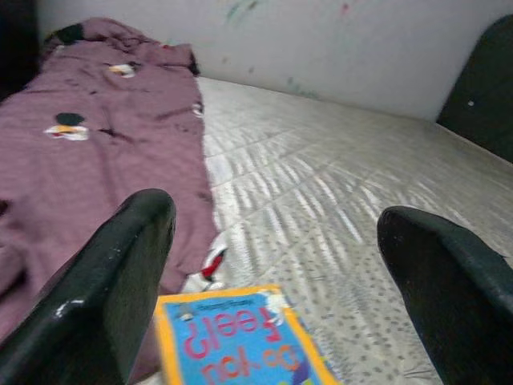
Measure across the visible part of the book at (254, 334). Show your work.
True size ≈ 16.2 cm
Opposite edges: (159, 334), (309, 334)
Apparent size = 309 − 159 = 150 px
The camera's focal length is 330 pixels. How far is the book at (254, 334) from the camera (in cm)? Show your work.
Depth = focal length × true size / apparent size = 330 × 16.2 / 150 = 35.6 cm
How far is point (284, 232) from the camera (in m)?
0.53
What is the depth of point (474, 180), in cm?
102.7
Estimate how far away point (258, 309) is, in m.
0.37
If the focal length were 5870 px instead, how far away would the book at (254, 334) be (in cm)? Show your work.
Depth = focal length × true size / apparent size = 5870 × 16.2 / 150 = 634.0 cm
